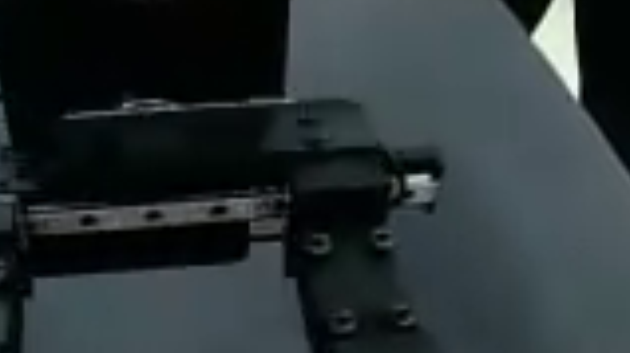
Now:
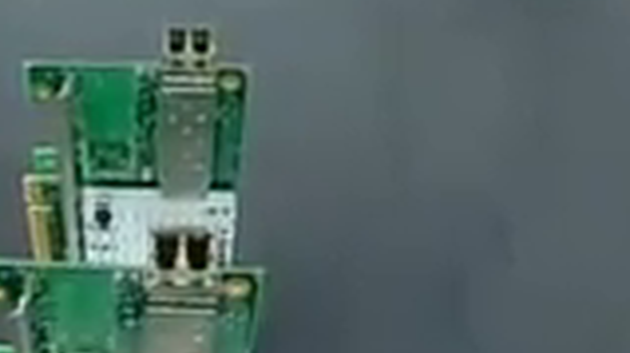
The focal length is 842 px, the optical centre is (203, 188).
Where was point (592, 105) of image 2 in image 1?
[562, 271]
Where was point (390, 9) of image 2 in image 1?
hidden
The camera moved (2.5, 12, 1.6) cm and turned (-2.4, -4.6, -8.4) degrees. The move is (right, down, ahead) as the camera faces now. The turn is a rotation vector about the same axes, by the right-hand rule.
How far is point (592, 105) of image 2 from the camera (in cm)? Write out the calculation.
In image 1: (562, 271)
Lens distortion: too large to triangulate
Estimated depth ≈ 47.1 cm
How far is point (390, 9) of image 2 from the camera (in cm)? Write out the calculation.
In image 1: hidden, so can't triangulate
Estimated depth ≈ 54.1 cm
